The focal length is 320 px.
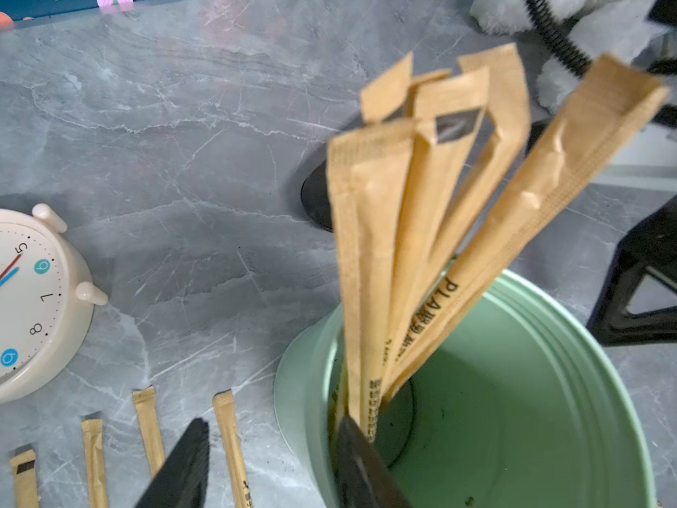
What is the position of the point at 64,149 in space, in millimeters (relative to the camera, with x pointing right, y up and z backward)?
(-246, 89, -249)

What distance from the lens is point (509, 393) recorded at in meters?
0.15

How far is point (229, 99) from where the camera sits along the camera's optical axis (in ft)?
1.01

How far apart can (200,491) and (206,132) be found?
284 mm

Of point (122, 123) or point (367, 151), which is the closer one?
point (367, 151)

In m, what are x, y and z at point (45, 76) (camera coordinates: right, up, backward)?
(-0.284, 0.163, -0.265)

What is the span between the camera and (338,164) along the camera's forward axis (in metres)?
0.07

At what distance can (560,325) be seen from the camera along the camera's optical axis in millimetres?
131

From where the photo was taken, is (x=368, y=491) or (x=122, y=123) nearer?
(x=368, y=491)

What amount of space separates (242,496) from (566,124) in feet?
0.81

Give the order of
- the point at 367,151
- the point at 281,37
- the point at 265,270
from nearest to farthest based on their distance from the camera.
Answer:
the point at 367,151 → the point at 265,270 → the point at 281,37

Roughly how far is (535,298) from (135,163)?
29.7cm

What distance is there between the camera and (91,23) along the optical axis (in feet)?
0.97

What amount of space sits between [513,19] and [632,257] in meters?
0.31

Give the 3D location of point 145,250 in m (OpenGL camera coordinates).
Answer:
(-0.159, 0.003, -0.241)

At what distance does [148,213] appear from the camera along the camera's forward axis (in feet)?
0.82

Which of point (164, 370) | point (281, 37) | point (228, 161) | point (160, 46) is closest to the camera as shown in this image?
point (164, 370)

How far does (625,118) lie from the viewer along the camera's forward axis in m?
0.08

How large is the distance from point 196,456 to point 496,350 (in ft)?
0.43

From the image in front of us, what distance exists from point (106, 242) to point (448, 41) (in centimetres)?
42.4

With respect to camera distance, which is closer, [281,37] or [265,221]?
[265,221]

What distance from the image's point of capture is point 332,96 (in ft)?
1.12

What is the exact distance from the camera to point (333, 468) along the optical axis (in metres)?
0.09
